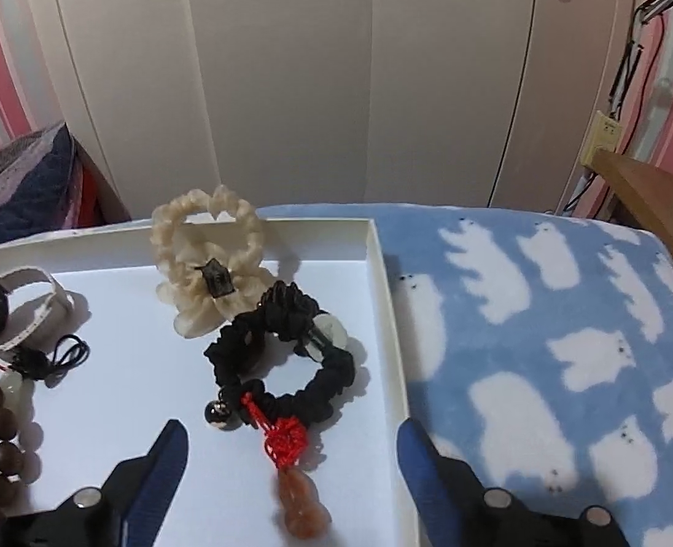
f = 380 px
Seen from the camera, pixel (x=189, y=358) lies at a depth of 0.19 m.
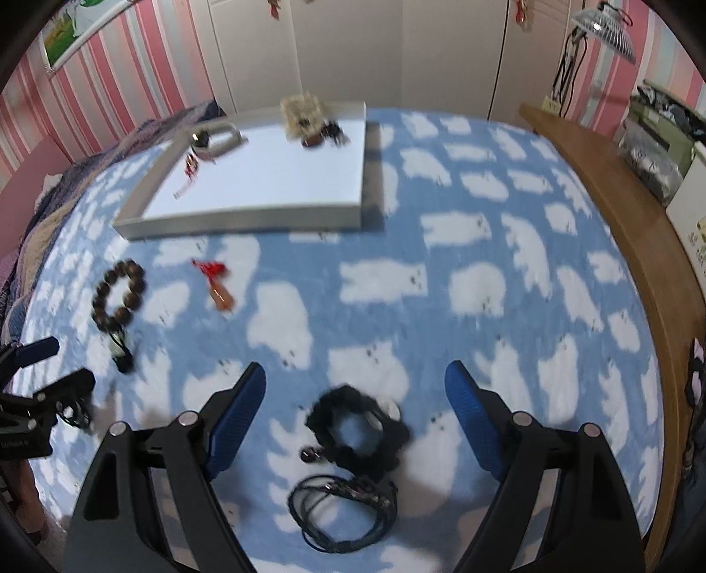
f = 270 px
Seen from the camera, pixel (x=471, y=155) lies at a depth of 0.32 m.
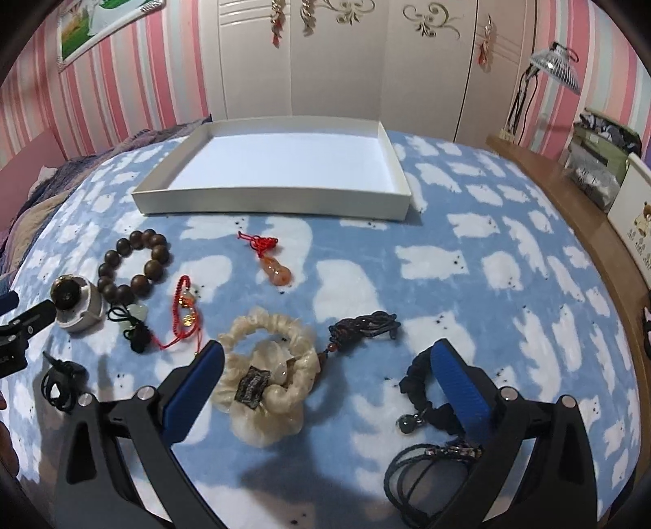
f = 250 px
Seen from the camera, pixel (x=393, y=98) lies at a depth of 0.92 m.
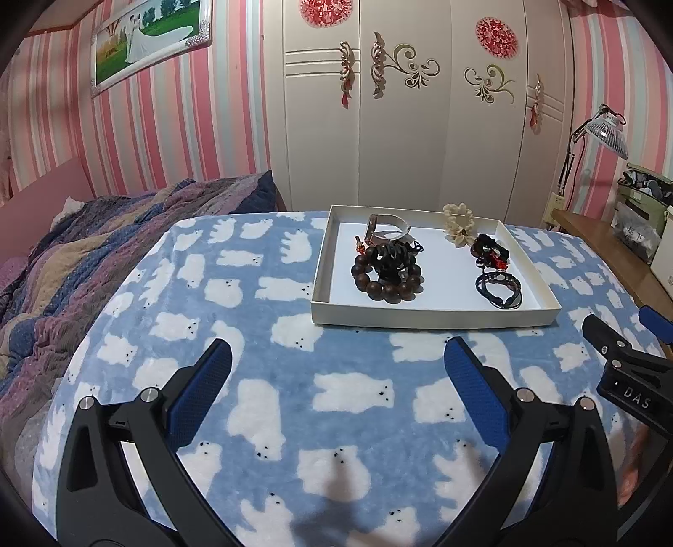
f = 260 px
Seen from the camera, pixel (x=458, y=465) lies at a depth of 0.16 m.
